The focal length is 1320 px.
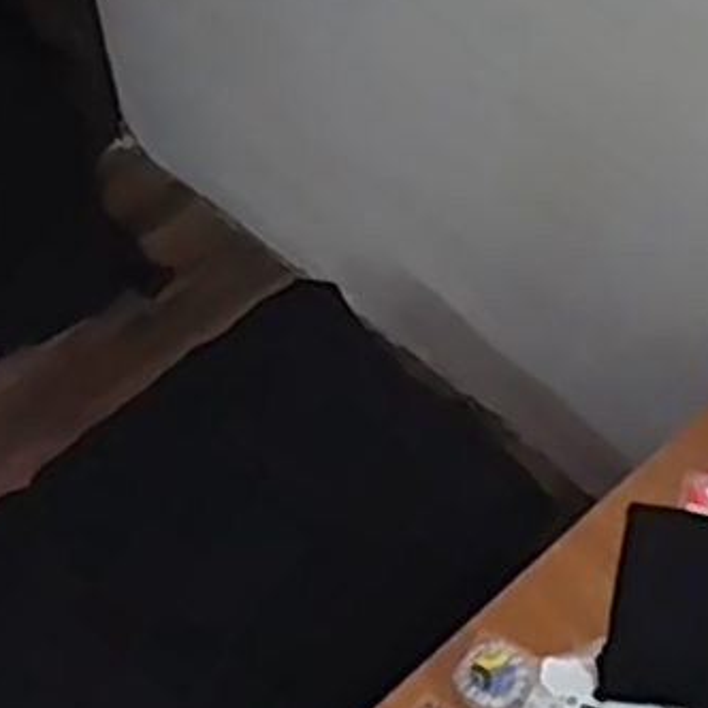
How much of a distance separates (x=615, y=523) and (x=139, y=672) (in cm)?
46.8

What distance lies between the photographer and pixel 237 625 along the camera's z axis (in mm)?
1140

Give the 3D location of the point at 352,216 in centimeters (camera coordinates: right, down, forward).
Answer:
(-0.2, -22.8, 218.7)

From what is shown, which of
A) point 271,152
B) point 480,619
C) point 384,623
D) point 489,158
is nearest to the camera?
point 480,619

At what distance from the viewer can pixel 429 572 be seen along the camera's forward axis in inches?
45.07

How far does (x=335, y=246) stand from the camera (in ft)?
7.206

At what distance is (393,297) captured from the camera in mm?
2004

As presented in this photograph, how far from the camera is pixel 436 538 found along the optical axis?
1.143m

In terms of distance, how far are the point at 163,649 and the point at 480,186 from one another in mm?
855

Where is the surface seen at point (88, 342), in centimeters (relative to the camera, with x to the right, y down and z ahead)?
(-41.6, -1.9, 206.9)

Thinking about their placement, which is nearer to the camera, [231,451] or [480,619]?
[480,619]

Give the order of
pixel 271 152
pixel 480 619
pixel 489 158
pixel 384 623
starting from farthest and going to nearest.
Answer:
1. pixel 271 152
2. pixel 489 158
3. pixel 384 623
4. pixel 480 619

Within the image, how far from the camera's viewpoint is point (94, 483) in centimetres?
119.5

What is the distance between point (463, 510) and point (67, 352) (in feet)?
3.444

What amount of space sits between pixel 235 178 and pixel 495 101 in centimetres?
64.1

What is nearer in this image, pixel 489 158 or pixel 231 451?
pixel 231 451

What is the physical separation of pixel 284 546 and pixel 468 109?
82.5 centimetres

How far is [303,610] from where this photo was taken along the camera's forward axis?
3.698 feet

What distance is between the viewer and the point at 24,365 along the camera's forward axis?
204.0 centimetres

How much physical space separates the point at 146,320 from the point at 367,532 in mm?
1025

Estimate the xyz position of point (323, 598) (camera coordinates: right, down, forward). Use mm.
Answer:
(-27, 207, 1129)

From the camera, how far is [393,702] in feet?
2.678

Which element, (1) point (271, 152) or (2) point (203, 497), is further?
(1) point (271, 152)
